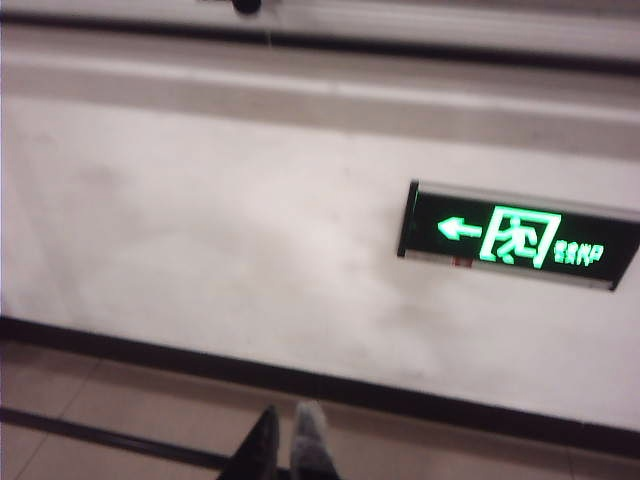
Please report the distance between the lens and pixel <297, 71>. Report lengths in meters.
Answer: Looks like 0.680 meters.
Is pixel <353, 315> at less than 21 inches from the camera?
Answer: No.
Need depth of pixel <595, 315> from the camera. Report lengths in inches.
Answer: Looks like 32.2 inches.
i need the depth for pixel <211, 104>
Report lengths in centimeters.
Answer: 73.6 centimeters from the camera.
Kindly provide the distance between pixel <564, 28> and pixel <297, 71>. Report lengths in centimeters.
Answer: approx 44.4 centimeters
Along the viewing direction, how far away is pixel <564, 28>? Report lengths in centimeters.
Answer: It's about 30.0 centimeters away.
